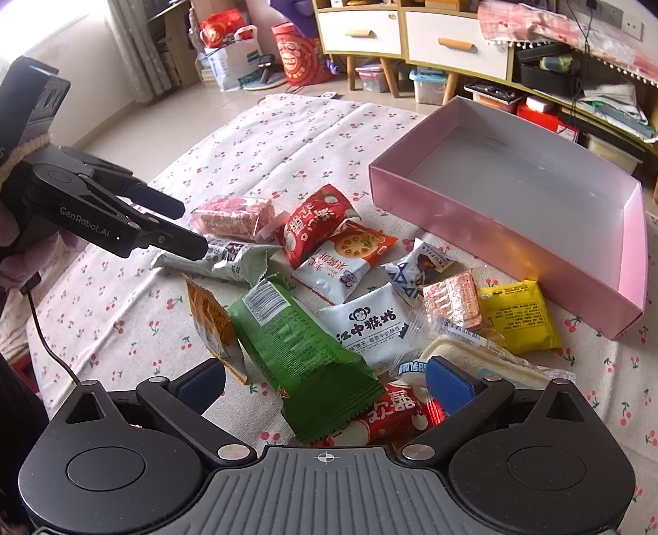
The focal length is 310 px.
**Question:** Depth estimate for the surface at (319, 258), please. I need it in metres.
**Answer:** 0.244 m

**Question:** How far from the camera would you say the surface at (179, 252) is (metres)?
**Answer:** 0.190 m

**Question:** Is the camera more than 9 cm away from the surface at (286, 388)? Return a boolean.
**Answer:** true

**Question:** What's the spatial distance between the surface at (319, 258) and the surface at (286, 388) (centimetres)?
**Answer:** 11.8 cm

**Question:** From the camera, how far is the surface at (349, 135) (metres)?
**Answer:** 0.374 m

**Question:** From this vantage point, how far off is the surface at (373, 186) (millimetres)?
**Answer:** 266 mm

